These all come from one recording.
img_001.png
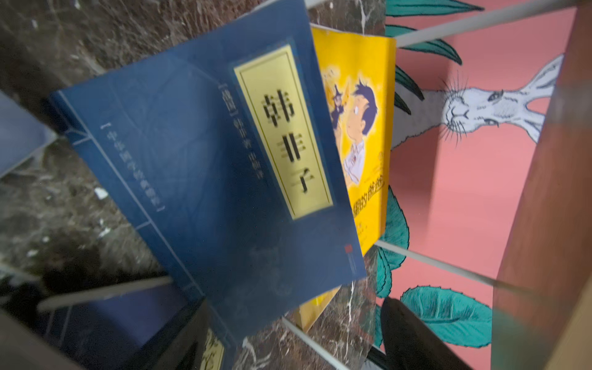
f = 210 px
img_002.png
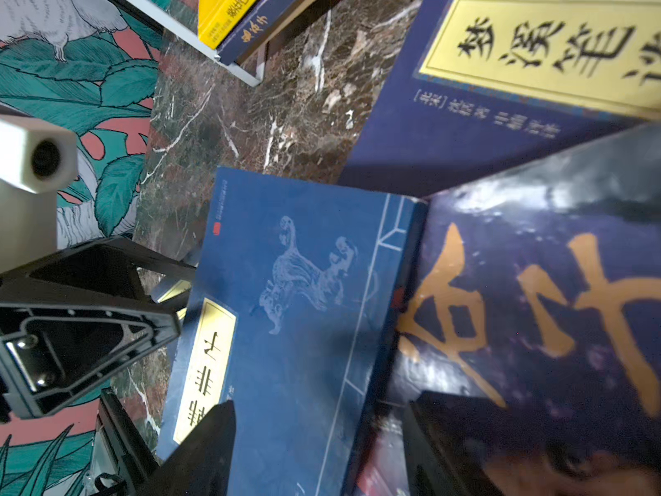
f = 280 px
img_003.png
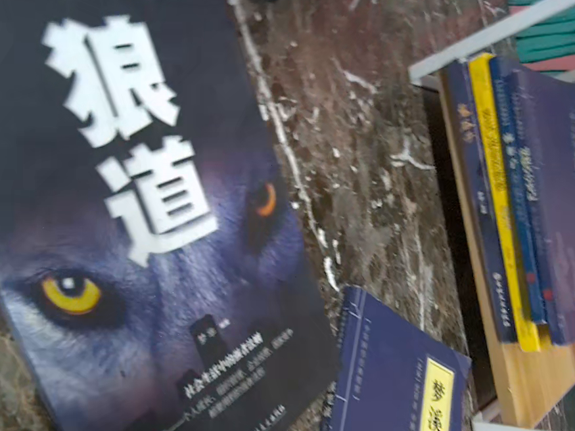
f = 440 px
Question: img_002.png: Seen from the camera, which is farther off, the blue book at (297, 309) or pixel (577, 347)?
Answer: The blue book at (297, 309)

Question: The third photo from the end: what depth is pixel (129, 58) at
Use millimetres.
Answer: 120 millimeters

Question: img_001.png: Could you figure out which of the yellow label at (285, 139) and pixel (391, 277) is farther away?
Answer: Pixel (391, 277)

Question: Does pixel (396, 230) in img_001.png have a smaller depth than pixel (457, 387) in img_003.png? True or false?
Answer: False

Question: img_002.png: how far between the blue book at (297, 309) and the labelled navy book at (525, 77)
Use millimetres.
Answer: 118 millimeters

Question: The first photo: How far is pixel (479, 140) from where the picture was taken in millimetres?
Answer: 342 millimeters

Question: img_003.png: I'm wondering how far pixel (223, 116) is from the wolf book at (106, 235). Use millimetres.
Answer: 85 millimeters

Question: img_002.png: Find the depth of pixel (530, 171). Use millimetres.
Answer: 77 millimeters

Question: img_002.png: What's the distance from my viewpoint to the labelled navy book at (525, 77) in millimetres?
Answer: 104 millimeters

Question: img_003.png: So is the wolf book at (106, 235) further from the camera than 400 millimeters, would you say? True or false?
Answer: False

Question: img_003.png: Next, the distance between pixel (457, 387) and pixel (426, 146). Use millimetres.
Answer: 189 millimeters

